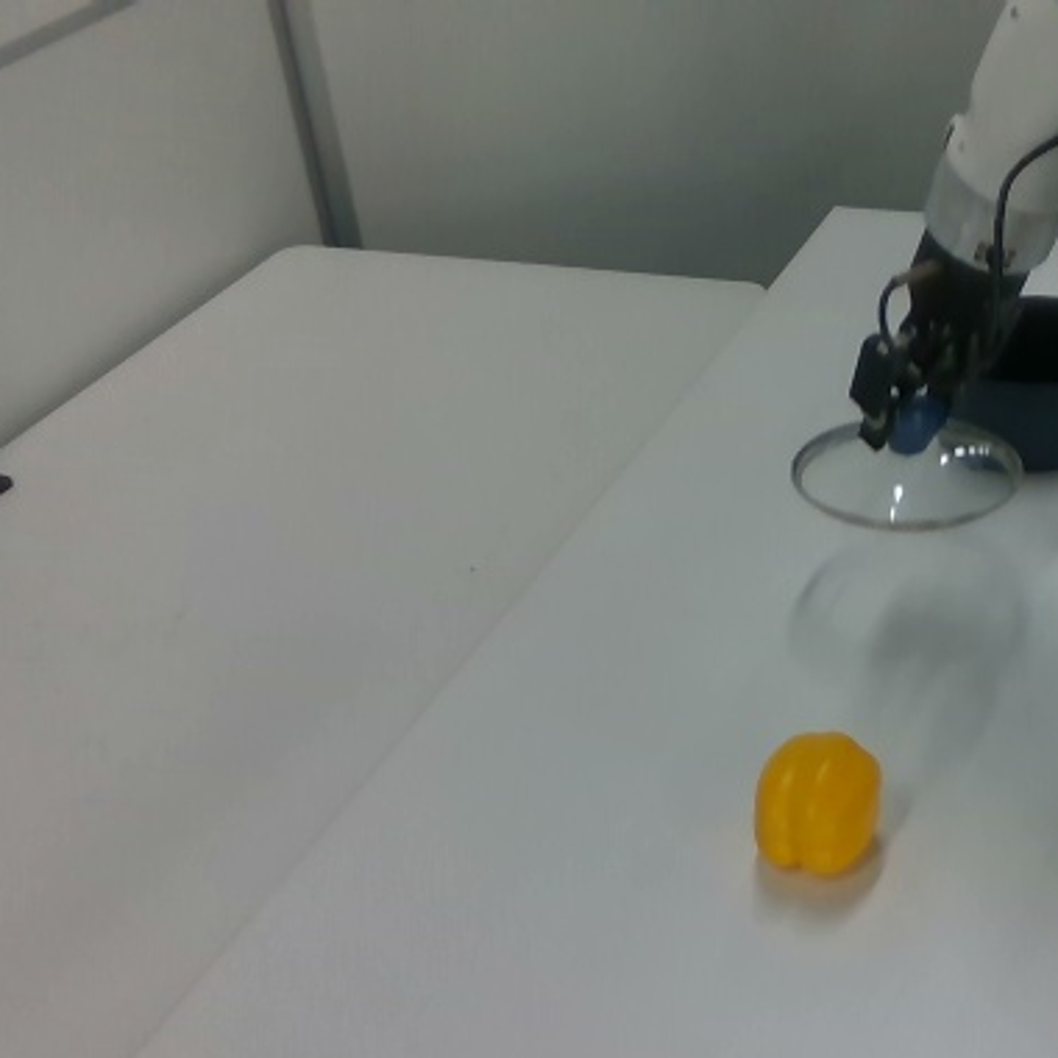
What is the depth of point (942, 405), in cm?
123.7
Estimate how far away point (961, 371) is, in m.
1.205
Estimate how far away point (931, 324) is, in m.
1.123
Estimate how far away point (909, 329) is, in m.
1.131
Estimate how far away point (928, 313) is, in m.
1.115
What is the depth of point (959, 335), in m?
1.159
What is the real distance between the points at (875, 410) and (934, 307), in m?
0.083
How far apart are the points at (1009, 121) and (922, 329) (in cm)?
16.6
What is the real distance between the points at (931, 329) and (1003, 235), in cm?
9.5
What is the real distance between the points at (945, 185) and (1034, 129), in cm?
7.9
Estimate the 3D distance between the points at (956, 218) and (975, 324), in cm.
8.1
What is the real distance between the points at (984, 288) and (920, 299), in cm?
4.7
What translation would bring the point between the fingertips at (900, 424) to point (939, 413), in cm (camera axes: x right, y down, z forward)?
3.0, -1.0, 1.1
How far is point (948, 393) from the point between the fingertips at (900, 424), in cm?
4.0
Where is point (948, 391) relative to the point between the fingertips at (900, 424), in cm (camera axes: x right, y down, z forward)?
3.4, -2.3, -0.5
